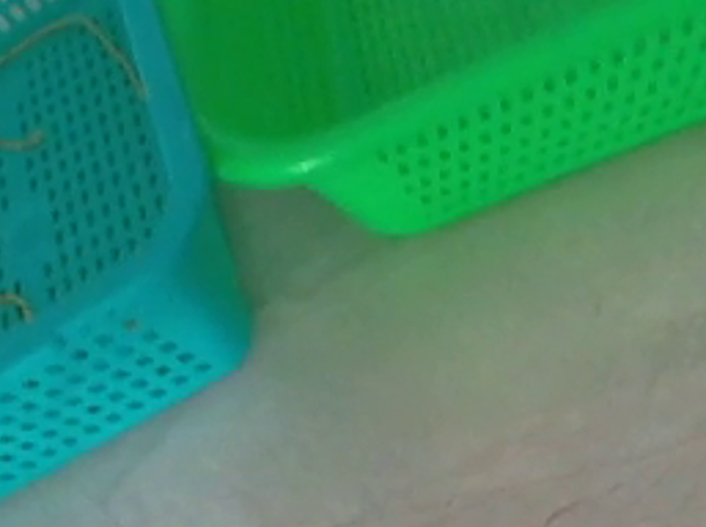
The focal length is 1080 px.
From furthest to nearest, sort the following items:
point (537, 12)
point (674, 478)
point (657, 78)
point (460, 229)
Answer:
1. point (537, 12)
2. point (460, 229)
3. point (657, 78)
4. point (674, 478)

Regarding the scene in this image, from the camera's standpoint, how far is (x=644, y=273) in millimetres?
381

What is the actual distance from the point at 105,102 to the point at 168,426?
20.0 cm

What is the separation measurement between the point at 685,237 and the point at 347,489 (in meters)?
0.147

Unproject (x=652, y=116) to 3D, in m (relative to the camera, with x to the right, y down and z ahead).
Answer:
(0.102, -0.049, 0.380)

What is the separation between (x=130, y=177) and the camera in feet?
1.697

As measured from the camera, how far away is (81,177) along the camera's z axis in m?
0.536

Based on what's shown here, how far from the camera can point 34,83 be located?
595 millimetres

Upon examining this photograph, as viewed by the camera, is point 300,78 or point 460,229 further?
point 300,78

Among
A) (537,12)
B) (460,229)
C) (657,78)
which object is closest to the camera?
(657,78)

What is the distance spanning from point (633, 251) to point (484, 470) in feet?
0.311

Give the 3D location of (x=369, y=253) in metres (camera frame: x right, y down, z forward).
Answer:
(0.006, -0.003, 0.437)

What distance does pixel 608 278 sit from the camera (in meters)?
0.386

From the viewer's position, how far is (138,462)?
428 millimetres

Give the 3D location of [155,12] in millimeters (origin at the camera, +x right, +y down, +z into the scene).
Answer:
(-71, -88, 398)

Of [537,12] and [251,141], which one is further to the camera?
[537,12]

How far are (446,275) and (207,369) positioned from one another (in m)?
0.098

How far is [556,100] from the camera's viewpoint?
1.172ft

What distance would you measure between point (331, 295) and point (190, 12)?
118 millimetres

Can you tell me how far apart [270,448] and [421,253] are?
0.315 ft

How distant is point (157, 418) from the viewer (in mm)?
436

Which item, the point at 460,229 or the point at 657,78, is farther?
the point at 460,229

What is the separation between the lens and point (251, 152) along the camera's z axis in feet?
1.154
